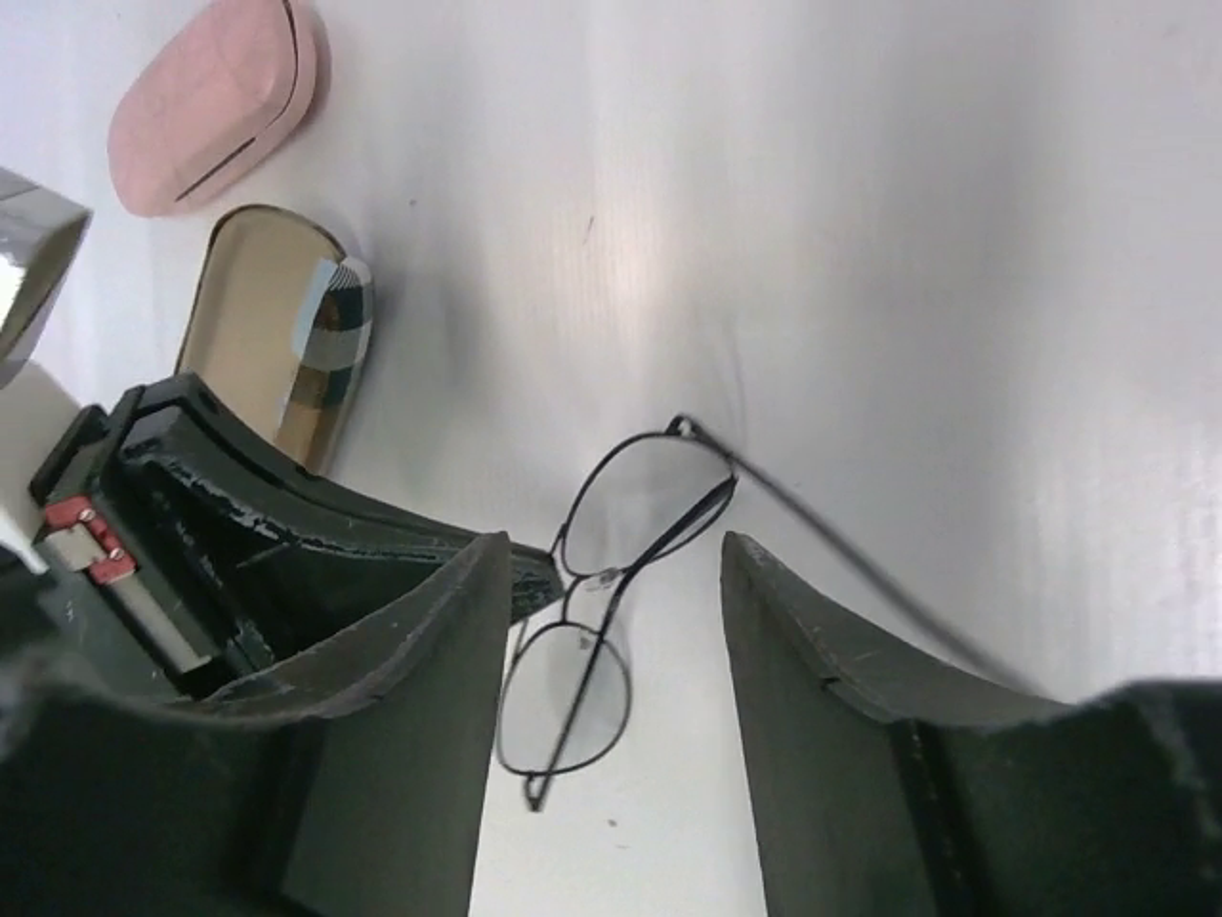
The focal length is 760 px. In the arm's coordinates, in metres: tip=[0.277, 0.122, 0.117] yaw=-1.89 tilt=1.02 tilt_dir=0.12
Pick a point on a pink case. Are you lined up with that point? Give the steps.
Pink case: pixel (218, 100)
Going straight down, the gripper lands at: (811, 499)
Error right in the image ≈ -0.268 m
Error up in the image ≈ 0.179 m
Image right, in the arm's axes = (cos(yaw), sin(yaw)) = (cos(-1.89), sin(-1.89)) = (-0.314, -0.949)
Image up, in the arm's axes = (-sin(yaw), cos(yaw)) = (0.949, -0.314)
Move = error right × image right + error up × image up = -0.268 × (-0.314, -0.949) + 0.179 × (0.949, -0.314) = (0.254, 0.198) m
New position = tip + move = (0.277, 0.122) + (0.254, 0.198) = (0.531, 0.320) m
Distance to move = √(0.254² + 0.198²) = 0.322 m
Lined up (within 0.02 m)? 0.322 ≥ 0.02, so no
